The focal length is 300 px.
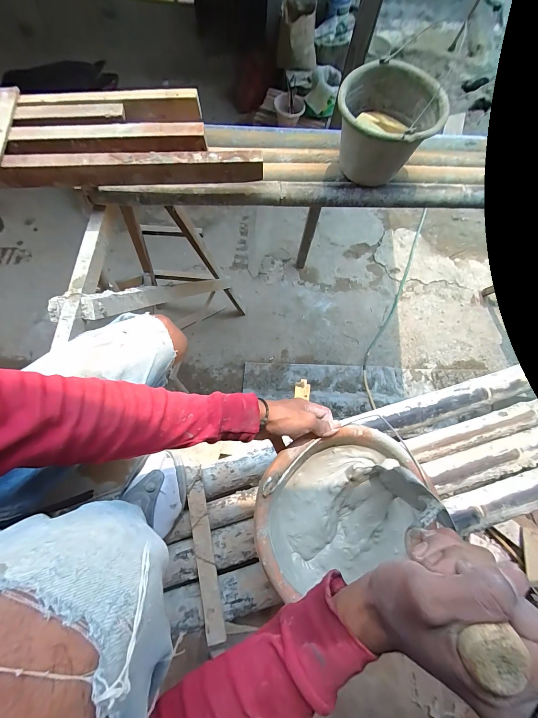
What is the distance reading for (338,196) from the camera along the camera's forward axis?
0.809 m

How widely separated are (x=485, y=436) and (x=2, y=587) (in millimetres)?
744

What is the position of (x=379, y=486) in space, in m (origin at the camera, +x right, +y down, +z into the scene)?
(0.162, 0.186, 0.432)

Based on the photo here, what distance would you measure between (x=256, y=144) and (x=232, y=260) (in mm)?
1606

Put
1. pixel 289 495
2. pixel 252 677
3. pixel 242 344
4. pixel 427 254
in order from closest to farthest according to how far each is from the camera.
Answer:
pixel 252 677
pixel 289 495
pixel 242 344
pixel 427 254

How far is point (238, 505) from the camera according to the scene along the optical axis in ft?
1.760

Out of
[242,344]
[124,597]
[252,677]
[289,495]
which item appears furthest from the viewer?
[242,344]

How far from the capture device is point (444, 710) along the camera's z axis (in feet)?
4.835

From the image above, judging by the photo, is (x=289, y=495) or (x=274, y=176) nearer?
(x=289, y=495)

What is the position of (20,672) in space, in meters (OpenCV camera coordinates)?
(-0.095, 0.120, 0.113)

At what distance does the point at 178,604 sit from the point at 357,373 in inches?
74.60

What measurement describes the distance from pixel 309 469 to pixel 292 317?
1.890 m

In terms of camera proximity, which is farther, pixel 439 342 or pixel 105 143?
pixel 439 342

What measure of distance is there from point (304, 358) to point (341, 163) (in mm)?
1497

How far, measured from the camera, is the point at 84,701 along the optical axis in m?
0.120

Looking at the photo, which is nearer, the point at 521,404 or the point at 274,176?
the point at 521,404

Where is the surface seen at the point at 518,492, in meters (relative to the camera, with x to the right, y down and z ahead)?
(0.482, 0.258, 0.571)

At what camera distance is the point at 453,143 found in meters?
0.871

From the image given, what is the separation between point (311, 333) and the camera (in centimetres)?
224.3

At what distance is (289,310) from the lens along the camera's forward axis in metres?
2.299

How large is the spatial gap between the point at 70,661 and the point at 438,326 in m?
2.644

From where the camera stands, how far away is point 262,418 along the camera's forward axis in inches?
14.72

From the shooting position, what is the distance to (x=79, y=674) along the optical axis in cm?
12.2
